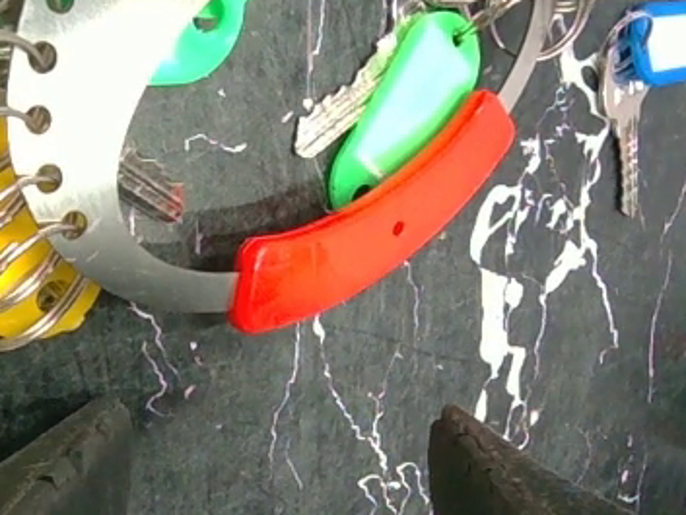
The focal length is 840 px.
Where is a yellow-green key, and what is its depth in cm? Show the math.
Pixel: (432, 76)
Endpoints: (368, 192), (460, 17)
Span in the image = sqrt((460 - 368)^2 + (192 - 17)^2) = 198 px
Real span ≈ 4.1 cm
Distance = focal length * real span / span in the image = 840 * 4.1 / 198 = 17.4 cm
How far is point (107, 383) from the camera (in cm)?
14.8
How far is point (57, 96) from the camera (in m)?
0.11
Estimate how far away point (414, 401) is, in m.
0.20
